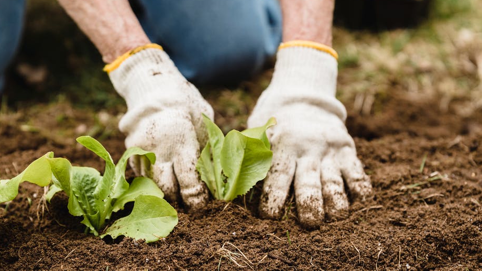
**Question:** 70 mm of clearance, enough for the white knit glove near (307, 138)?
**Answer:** no

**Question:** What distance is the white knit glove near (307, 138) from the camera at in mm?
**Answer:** 837

